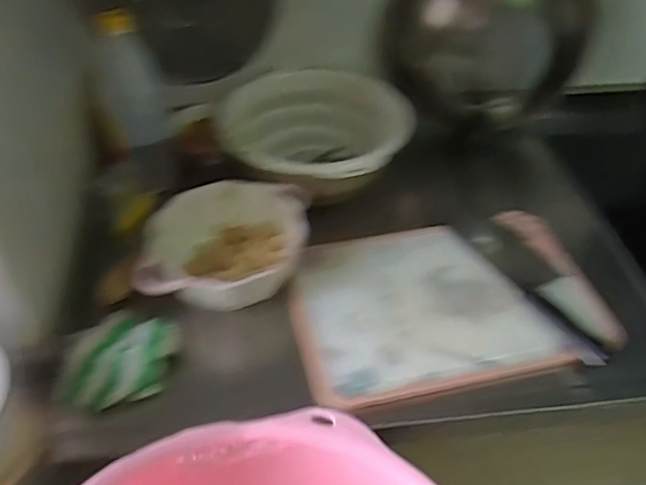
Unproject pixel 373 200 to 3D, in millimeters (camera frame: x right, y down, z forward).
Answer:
(90, -75, 1068)

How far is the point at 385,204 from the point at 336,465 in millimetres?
729

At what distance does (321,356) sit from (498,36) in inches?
22.54

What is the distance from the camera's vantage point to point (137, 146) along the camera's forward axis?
83.9 centimetres

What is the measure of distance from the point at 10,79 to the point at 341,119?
454 millimetres

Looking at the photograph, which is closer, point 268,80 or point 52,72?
point 52,72

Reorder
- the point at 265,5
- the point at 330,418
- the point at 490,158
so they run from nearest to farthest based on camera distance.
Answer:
the point at 330,418 → the point at 265,5 → the point at 490,158

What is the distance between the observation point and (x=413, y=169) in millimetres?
1029

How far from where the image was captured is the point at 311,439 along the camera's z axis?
368mm

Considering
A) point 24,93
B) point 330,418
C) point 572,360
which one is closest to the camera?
point 330,418

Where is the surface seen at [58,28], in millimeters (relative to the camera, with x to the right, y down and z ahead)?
(-347, -281, 791)

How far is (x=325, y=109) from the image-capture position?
925 millimetres

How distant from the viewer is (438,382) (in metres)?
0.679

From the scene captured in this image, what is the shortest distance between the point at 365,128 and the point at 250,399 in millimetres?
442

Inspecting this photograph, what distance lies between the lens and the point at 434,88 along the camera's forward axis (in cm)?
96.6

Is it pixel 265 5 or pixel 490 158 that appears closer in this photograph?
pixel 265 5

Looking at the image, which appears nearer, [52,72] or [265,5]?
[52,72]

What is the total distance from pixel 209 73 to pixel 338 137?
0.222m

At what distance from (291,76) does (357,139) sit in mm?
138

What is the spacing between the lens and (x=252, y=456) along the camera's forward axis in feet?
1.227

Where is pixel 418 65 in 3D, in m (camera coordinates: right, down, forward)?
(0.151, -0.279, 0.953)

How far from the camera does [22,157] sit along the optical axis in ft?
2.498

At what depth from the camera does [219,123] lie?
2.943 feet
